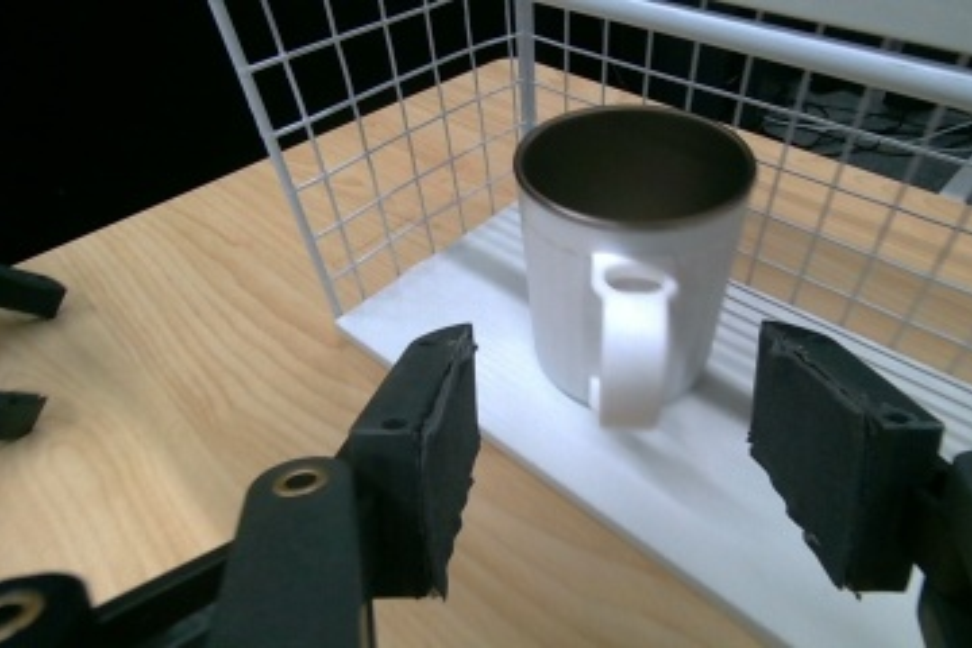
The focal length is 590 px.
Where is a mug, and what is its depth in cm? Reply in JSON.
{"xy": [635, 174], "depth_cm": 26.3}
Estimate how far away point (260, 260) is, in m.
0.359
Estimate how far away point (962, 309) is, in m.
0.317
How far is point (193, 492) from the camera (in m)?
0.248
